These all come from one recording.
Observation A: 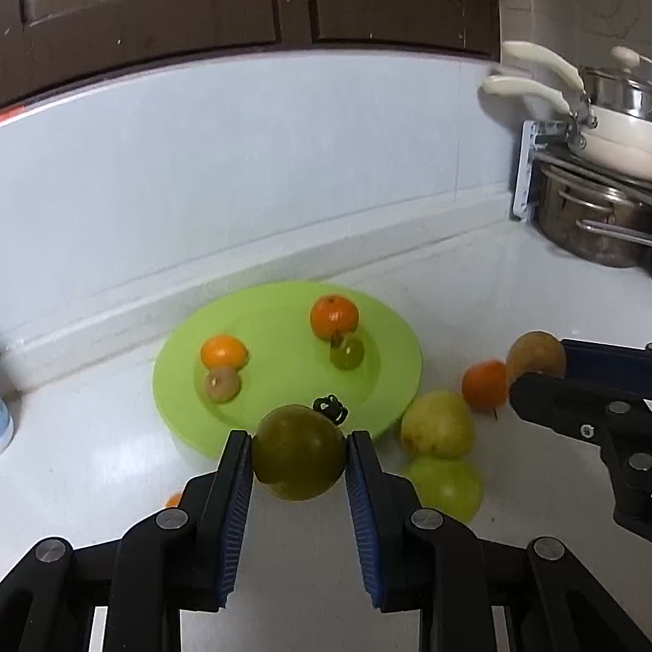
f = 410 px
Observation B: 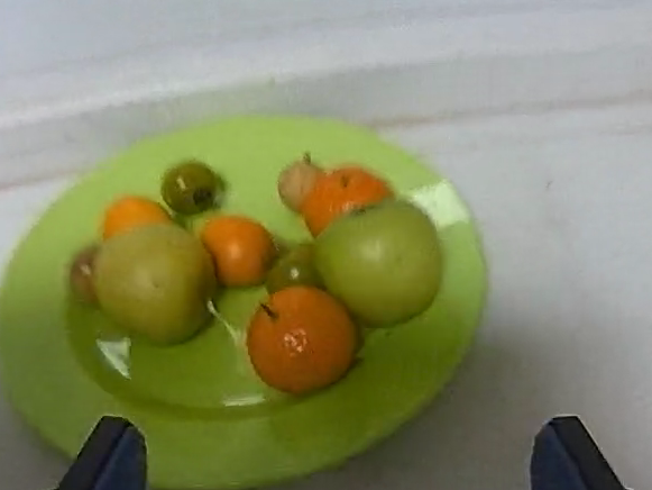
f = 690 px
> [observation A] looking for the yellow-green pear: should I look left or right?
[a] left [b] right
b
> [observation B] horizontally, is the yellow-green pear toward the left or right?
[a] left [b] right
a
